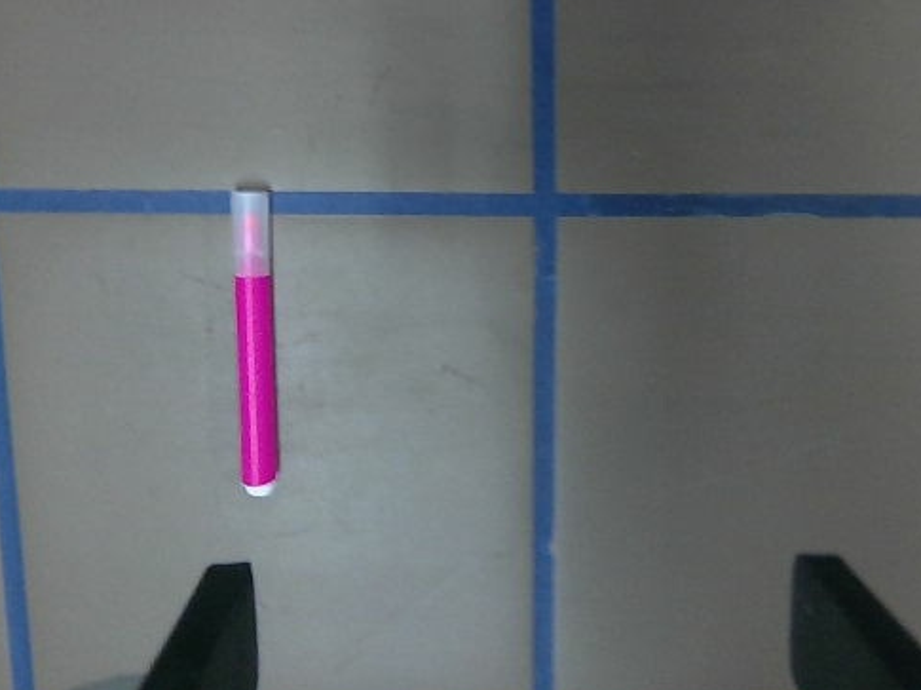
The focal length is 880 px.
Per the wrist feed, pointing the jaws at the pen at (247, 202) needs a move up.
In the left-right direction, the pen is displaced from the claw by 10.0 centimeters left.
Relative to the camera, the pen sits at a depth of 37.3 centimeters.
